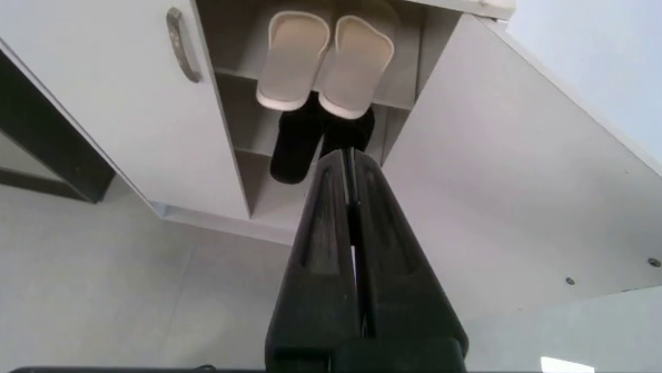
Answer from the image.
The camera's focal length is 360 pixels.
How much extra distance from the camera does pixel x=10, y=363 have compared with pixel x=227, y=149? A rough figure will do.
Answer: Around 13 cm, I think.
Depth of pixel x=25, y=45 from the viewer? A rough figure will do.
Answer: It's about 48 cm away.
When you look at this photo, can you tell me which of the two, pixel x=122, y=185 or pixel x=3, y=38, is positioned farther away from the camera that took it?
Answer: I'd go with pixel x=122, y=185.
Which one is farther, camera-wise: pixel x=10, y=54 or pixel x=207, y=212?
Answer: The farther one is pixel x=207, y=212.
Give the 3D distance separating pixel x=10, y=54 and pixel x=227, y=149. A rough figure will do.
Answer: I'd say 33 cm.
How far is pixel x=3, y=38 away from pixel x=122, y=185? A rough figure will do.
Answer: Straight line: 54 cm.
